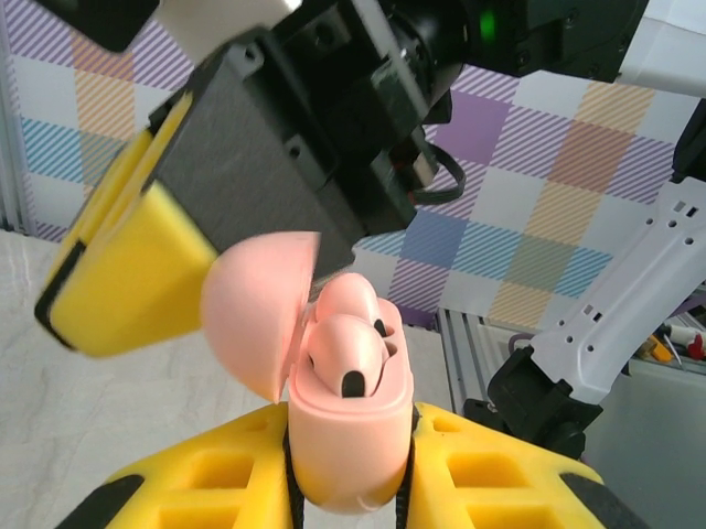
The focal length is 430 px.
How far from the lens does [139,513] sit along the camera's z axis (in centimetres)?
5.7

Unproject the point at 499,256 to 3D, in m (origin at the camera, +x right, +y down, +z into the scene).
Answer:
(0.244, -0.016, 0.694)

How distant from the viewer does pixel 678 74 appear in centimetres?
23.1

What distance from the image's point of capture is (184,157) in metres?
0.09

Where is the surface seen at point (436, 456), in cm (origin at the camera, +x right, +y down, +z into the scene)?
(1.4, 3.1, 7.0)

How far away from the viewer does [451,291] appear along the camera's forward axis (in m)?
0.73

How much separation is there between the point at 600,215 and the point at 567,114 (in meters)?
0.17

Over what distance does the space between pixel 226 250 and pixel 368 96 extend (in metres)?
0.06

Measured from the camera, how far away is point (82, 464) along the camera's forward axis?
377 millimetres

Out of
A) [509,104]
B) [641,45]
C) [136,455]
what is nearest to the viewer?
[641,45]

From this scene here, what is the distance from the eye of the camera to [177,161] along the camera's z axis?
0.08 meters

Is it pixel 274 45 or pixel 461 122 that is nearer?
pixel 274 45

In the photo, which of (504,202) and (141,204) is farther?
(504,202)

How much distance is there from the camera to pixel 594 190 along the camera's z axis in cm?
63.4

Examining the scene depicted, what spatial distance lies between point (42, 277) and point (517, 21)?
0.65m

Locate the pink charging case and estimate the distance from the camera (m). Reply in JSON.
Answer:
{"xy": [351, 440], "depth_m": 0.066}

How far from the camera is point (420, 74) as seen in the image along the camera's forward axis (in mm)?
164
